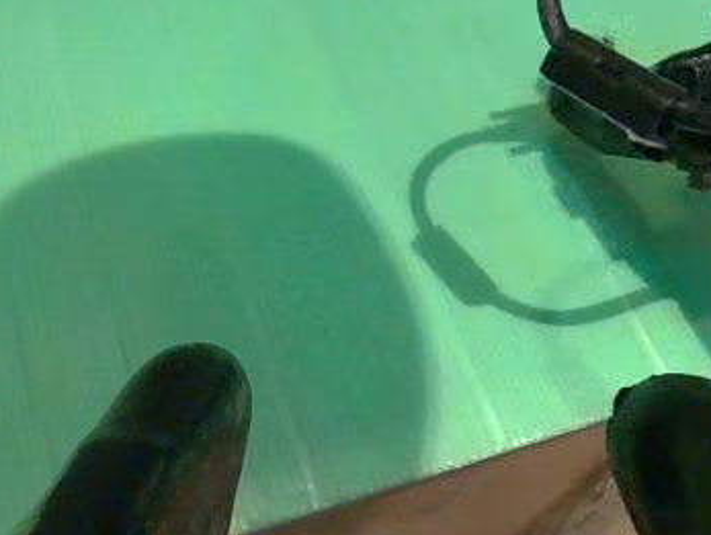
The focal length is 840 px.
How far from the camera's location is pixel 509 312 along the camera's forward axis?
25.9 centimetres

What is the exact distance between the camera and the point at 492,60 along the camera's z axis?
1.048 ft

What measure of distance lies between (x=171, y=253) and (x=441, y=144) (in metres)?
0.101

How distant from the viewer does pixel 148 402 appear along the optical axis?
0.276 feet

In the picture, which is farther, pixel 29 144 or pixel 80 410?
pixel 29 144

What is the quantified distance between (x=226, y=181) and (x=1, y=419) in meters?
0.103

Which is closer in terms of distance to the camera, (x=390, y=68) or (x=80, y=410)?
(x=80, y=410)

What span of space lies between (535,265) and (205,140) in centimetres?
11.8

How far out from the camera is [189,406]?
0.274 ft

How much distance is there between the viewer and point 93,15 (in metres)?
0.317

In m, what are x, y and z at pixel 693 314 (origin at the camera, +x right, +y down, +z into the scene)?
(0.109, 0.015, 0.264)

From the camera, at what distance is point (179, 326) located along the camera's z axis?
0.809 ft

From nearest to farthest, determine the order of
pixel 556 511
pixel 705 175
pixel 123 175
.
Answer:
pixel 705 175
pixel 123 175
pixel 556 511

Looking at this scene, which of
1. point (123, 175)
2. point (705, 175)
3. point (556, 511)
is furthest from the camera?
point (556, 511)

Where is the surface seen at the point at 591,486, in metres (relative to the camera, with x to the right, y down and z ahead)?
(0.099, 0.093, 0.340)

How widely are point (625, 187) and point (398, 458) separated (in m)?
0.131

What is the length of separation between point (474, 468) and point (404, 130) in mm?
123

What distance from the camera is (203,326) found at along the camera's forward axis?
0.247 metres

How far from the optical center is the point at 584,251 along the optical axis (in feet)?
0.902

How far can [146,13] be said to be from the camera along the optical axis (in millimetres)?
319

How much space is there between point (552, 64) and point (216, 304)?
120mm

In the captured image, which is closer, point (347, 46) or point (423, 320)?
point (423, 320)

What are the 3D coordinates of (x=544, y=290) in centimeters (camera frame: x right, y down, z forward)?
(6.0, 0.8, 26.5)
